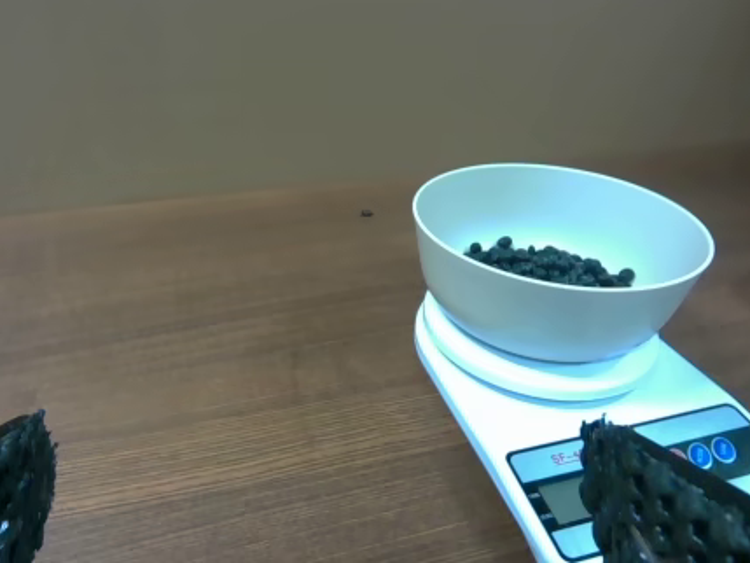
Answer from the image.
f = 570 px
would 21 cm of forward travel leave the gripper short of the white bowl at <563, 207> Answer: yes
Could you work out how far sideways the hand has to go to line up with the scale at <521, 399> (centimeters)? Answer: Approximately 10.5 cm to the right.
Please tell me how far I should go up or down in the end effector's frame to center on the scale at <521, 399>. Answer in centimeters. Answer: In the gripper frame, the vertical correction needed to align with the scale at <521, 399> is 13.7 cm down.
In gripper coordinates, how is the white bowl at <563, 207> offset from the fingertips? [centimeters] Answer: Shift 16.5 cm to the right, 7.7 cm down and 30.1 cm forward.
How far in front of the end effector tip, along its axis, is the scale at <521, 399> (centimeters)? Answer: 17.1 cm.
